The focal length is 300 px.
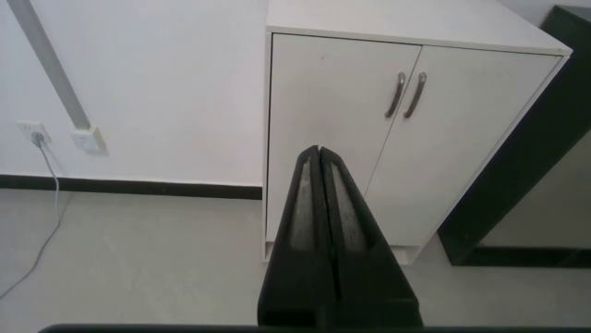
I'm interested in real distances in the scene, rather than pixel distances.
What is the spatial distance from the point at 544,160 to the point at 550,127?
0.09 metres

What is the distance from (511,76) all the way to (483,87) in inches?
2.03

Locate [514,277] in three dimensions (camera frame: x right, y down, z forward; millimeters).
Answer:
(875, 425, 1176)

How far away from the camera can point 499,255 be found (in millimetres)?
1190

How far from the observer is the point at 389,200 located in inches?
34.18

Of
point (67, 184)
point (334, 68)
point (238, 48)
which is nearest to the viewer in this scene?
point (334, 68)

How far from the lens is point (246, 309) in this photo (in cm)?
99.9

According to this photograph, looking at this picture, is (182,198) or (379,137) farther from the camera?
(182,198)

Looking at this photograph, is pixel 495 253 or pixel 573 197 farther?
pixel 495 253

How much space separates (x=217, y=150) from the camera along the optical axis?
3.637 ft

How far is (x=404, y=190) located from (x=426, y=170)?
0.09m

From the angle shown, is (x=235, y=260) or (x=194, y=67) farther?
(x=235, y=260)

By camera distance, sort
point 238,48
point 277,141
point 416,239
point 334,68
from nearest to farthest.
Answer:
point 334,68 → point 277,141 → point 238,48 → point 416,239

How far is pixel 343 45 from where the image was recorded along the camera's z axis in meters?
0.53

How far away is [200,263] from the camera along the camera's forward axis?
3.573 feet

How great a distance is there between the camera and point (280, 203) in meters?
0.84

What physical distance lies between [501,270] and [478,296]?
0.17 meters

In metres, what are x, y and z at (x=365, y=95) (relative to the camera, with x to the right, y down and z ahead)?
(0.145, -0.149, 0.606)

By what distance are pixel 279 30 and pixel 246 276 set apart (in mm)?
849

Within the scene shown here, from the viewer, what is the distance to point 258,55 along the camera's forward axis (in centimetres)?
84.3

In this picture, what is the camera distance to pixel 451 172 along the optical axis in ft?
2.58

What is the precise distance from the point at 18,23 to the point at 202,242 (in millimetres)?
835

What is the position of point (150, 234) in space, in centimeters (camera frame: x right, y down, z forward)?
(-54.4, 24.5, 114.6)
